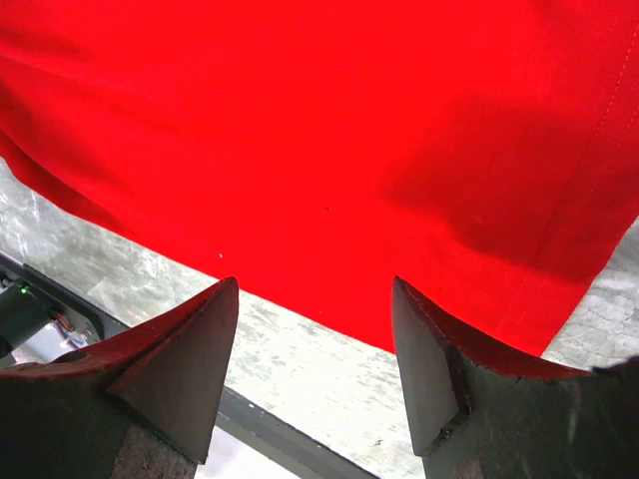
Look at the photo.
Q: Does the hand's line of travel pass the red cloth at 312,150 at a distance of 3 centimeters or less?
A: yep
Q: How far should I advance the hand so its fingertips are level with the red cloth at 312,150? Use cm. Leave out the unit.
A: 5.9
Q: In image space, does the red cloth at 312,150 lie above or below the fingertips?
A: above
